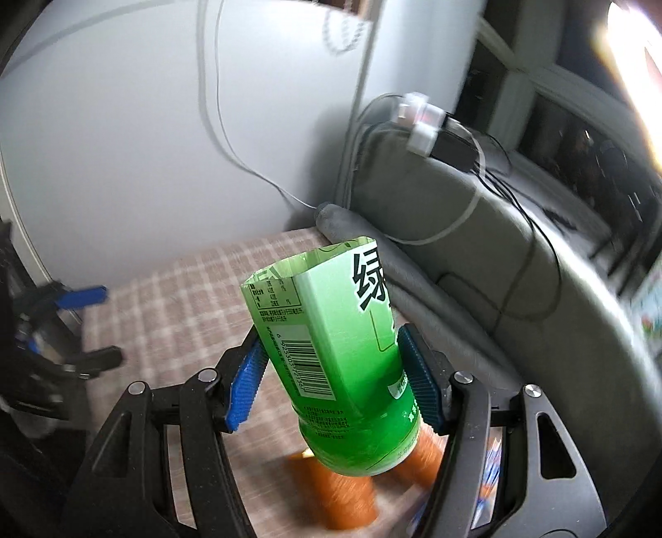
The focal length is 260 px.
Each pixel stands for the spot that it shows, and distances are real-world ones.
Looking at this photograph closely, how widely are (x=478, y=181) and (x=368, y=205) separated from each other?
0.201m

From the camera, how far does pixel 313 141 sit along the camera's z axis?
1.354ft

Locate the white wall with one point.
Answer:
(124,124)

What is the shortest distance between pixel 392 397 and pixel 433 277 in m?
0.291

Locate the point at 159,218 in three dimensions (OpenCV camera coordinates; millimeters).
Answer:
(-278, -69, 337)

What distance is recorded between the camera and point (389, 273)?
36.8cm

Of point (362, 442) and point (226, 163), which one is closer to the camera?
point (362, 442)

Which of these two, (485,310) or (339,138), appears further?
(339,138)

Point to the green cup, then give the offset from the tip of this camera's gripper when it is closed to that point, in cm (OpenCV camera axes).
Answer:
[347,351], offset (0.4, -0.6, -4.6)

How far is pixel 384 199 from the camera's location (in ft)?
1.308

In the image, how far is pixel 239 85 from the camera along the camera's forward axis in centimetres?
27.6

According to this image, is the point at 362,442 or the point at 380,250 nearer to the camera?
the point at 362,442

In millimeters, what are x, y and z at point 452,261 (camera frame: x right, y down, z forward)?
(162, 0, 319)

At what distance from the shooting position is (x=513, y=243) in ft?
0.782

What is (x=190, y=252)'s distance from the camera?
16.26 inches

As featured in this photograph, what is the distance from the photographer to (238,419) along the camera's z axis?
6.8 centimetres

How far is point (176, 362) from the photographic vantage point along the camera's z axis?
238 mm

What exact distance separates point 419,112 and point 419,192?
11.5 centimetres

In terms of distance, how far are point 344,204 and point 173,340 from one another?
375mm
